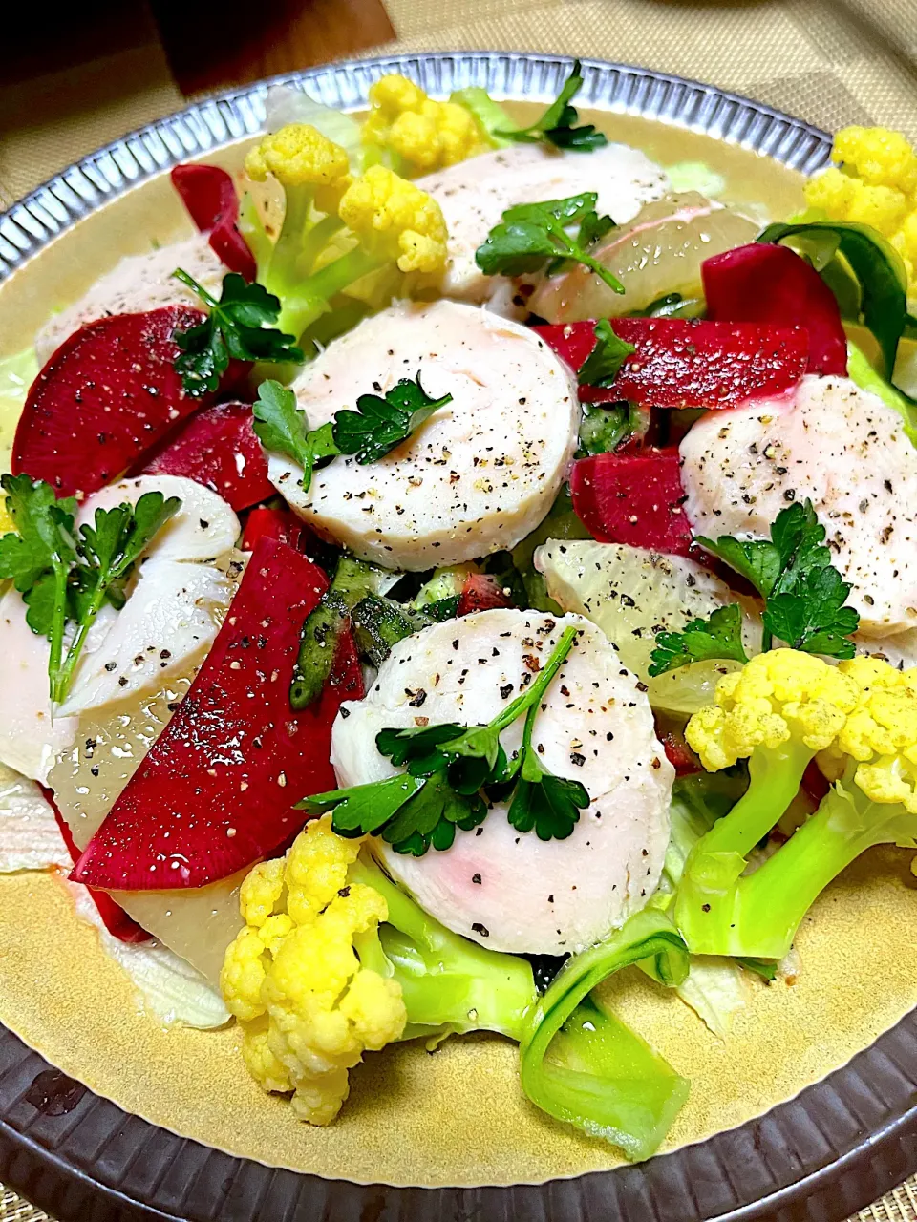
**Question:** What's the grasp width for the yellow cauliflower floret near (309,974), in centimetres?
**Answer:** roughly 2.8 centimetres

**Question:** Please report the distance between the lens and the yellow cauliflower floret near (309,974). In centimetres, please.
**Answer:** Its depth is about 22.4 centimetres.

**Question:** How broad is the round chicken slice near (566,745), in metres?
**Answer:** Around 0.060 metres, I'd say.

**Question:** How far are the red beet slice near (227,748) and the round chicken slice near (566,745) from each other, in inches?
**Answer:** 2.4 inches

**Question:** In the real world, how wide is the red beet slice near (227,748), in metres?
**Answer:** 0.031 metres

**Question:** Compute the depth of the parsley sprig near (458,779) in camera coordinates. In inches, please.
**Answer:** Estimated at 9.2 inches.

